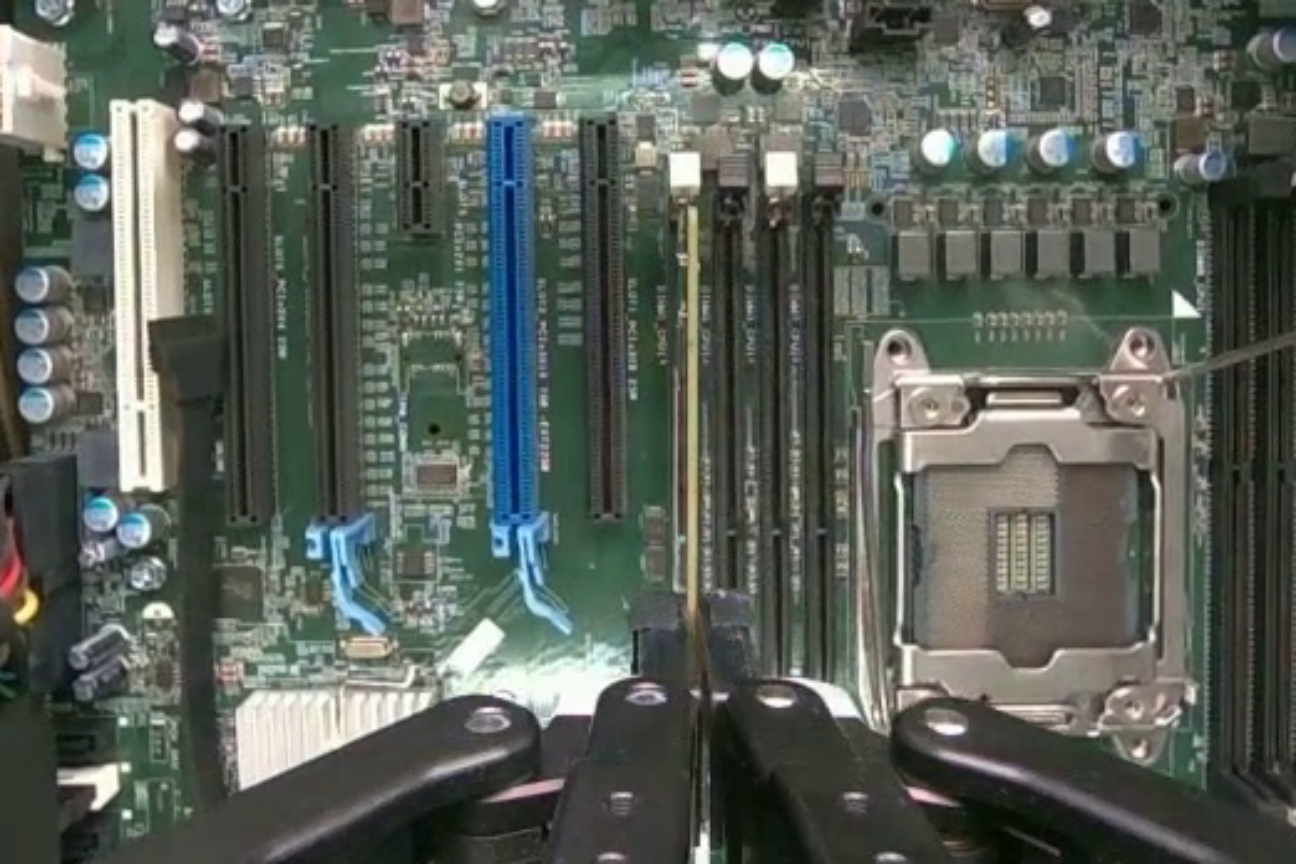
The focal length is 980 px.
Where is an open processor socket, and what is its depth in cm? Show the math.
Pixel: (1031, 544)
Opposite edges: (877, 546), (1185, 546)
Apparent size = 1185 − 877 = 308 px
True size ≈ 7.1 cm
Distance = focal length × true size / apparent size = 980 × 7.1 / 308 = 22.6 cm
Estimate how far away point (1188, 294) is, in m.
0.223
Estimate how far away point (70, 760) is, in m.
0.225
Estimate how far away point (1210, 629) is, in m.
0.225
